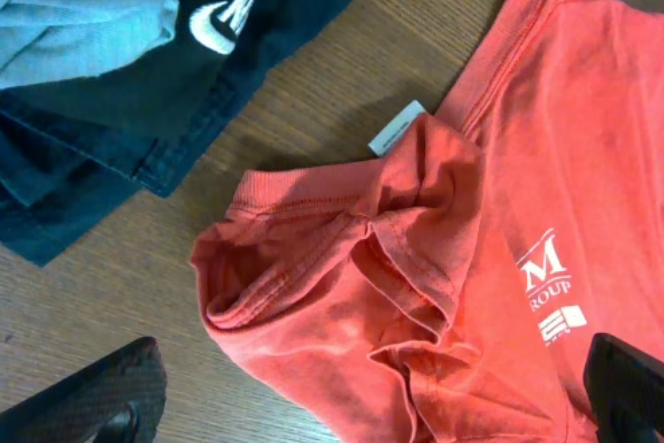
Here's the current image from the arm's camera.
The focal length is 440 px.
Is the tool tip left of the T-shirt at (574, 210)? yes
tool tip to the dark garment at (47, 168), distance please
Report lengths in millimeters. 140 millimeters
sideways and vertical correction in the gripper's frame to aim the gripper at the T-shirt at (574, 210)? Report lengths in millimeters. right 115 millimeters, then down 42 millimeters
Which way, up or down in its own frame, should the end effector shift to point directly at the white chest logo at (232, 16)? up
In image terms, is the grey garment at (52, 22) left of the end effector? yes
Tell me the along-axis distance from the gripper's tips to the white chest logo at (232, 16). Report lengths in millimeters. 92 millimeters
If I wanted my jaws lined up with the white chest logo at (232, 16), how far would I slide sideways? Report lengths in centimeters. left 5 centimeters
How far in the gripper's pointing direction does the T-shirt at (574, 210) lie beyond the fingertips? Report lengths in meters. 0.16 meters
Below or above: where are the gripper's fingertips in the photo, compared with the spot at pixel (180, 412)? above
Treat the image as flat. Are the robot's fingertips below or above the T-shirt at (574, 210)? below
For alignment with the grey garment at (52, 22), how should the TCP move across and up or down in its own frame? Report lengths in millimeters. left 85 millimeters, then up 65 millimeters
